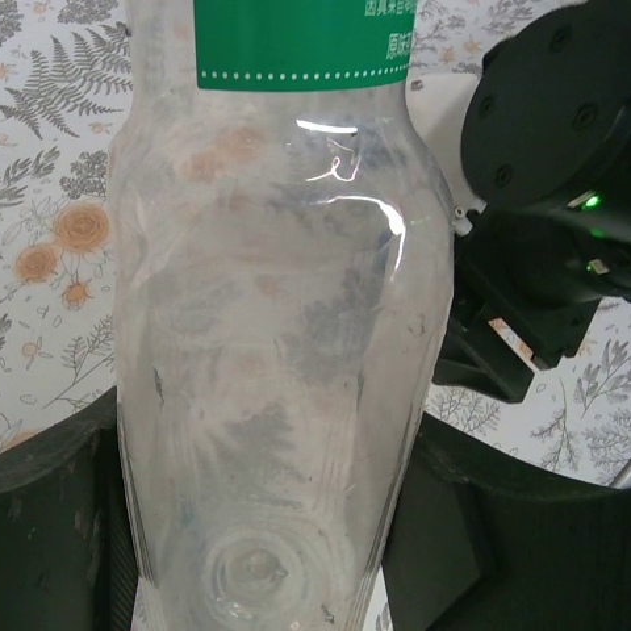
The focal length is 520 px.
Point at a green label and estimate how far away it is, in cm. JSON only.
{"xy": [285, 40], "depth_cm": 5.9}
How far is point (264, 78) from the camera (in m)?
0.062
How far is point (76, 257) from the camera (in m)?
0.372
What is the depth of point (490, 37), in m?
0.500
